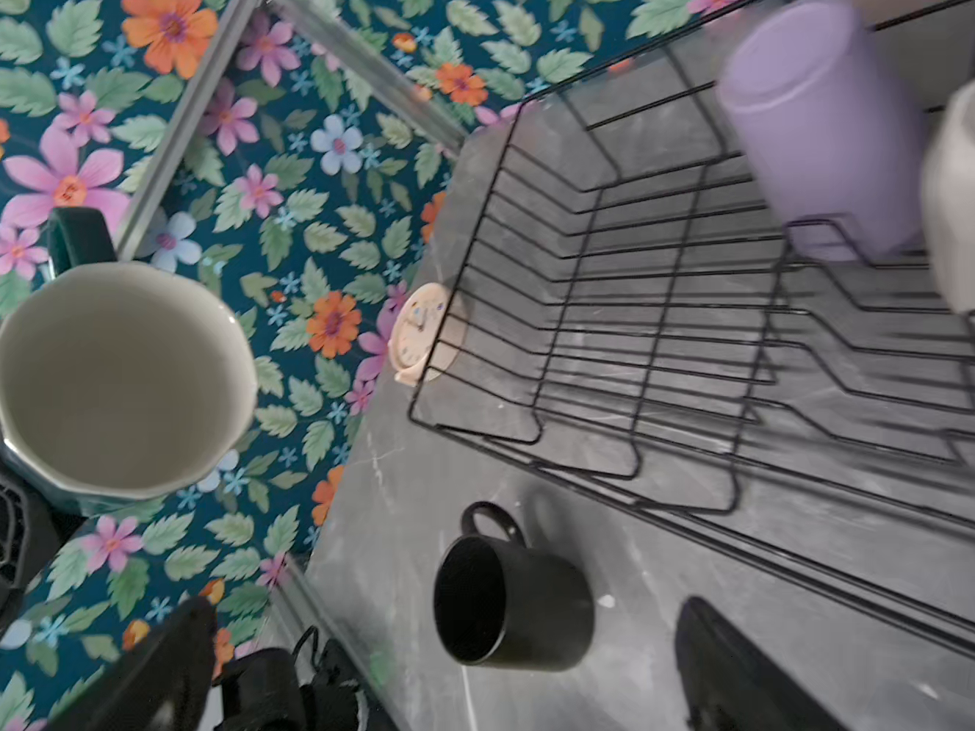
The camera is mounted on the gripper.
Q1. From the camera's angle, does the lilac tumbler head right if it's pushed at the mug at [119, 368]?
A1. no

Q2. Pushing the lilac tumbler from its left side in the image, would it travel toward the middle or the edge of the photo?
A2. the edge

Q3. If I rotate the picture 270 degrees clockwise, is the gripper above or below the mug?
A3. above

